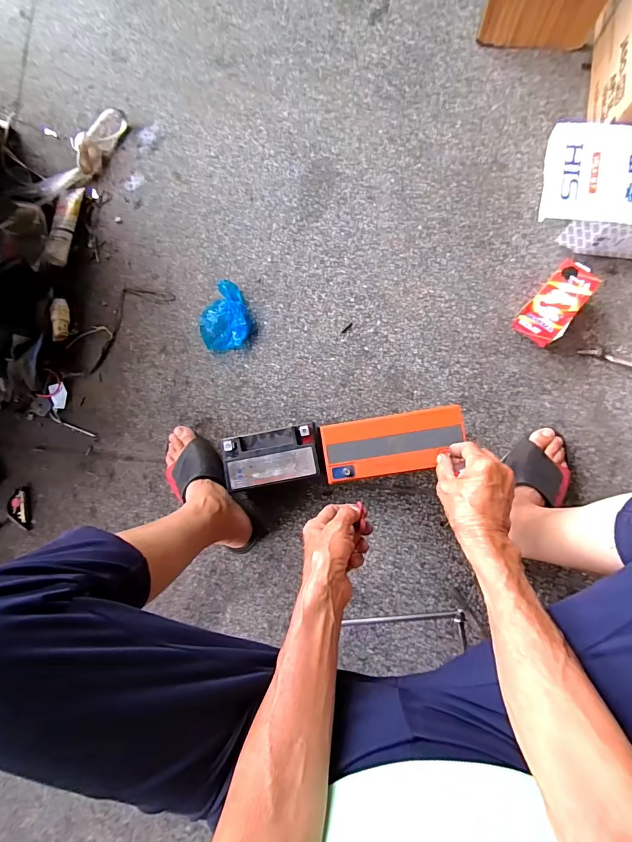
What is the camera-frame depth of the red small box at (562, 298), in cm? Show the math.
Edges: (587, 266), (529, 340)
Real size across the view ≈ 14.9 cm
Size in the image = √((587 - 529)² + (340 - 266)²) = 94 px
Focal length ≈ 400 px
Distance = focal length · real size / size in the image = 400 · 14.9 / 94 = 63.4 cm
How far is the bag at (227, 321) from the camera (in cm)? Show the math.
Edges: (224, 279), (224, 353)
Real size across the view ≈ 13.1 cm
Size in the image = 353 - 279 = 74 px
Distance = focal length · real size / size in the image = 400 · 13.1 / 74 = 70.8 cm
